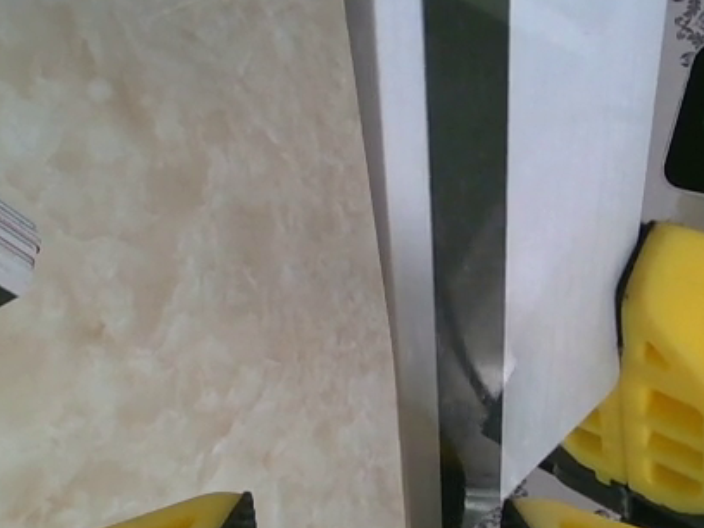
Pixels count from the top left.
farther from viewpoint the spot at pixel x=40, y=213 vs the spot at pixel x=204, y=382 - the spot at pixel x=204, y=382
farther from viewpoint the spot at pixel x=192, y=354 vs the spot at pixel x=627, y=423 - the spot at pixel x=192, y=354
farther from viewpoint the spot at pixel x=18, y=404 vs the spot at pixel x=157, y=263 - the spot at pixel x=157, y=263
the spot at pixel x=285, y=468 observed depth - 480 millimeters
range the spot at pixel x=285, y=468 to the spot at pixel x=18, y=404 - 223 millimeters
